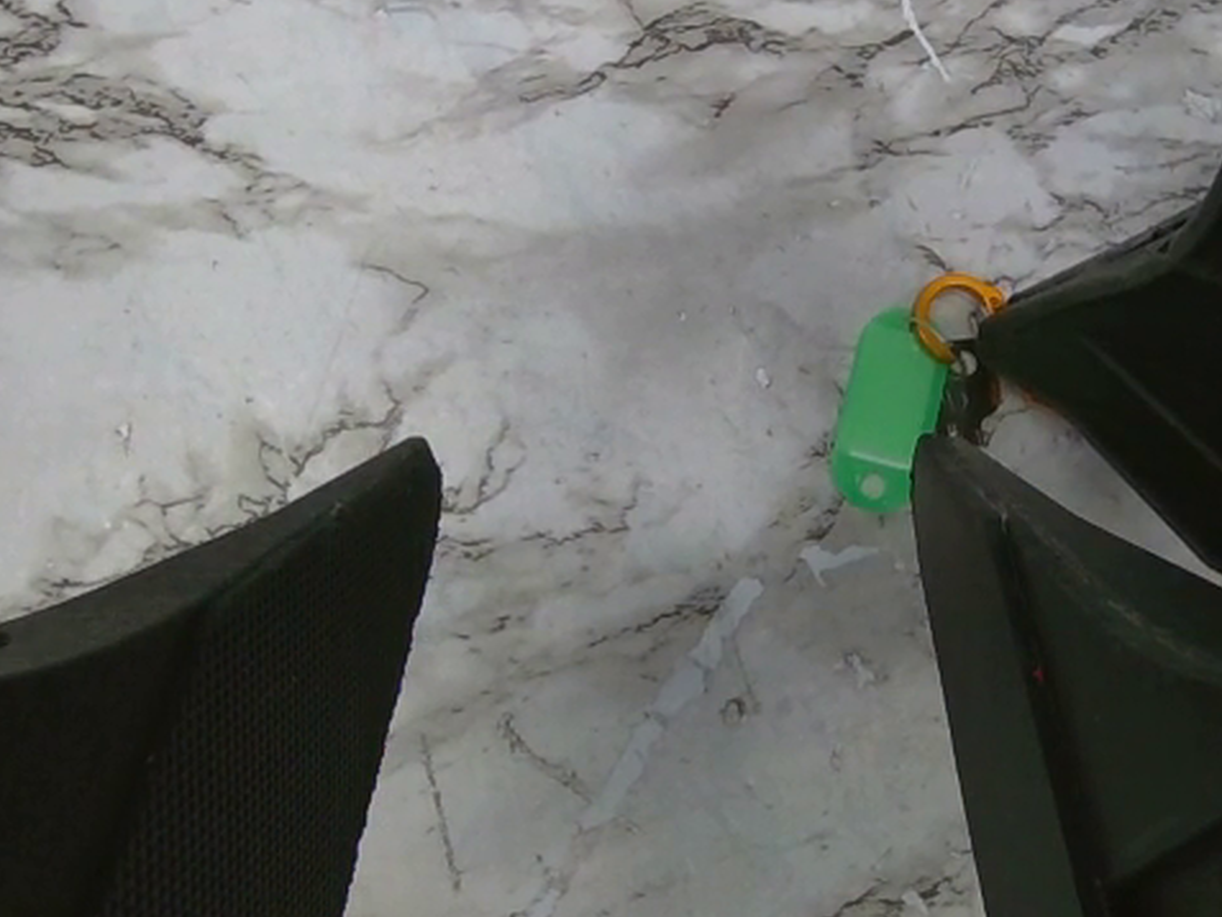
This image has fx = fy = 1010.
### Looking at this photo's reflection in a mirror, which side of the picture is the green key at pixel (895, 388) on, right or left?
A: right B: left
B: left

### Would a gripper nudging the orange carabiner straight to the image's closest side edge push it left or right?
A: left B: right
B: right

